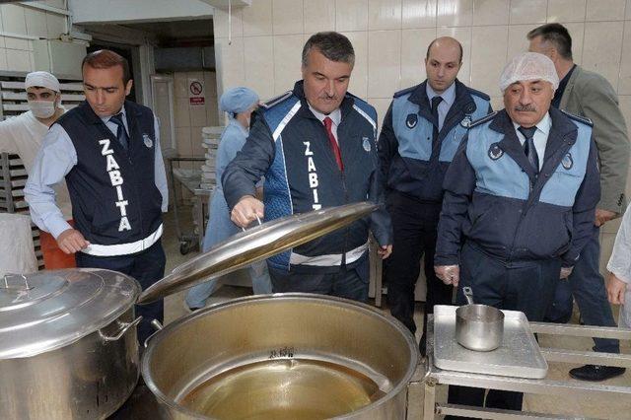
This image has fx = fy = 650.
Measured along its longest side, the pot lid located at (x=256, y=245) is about 0.6 metres.
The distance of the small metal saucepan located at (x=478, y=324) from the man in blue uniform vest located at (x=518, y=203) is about 0.7 metres.
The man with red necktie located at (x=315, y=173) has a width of 0.5 metres.
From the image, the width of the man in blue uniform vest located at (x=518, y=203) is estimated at 0.5 metres.
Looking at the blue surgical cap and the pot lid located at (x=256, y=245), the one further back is the blue surgical cap.
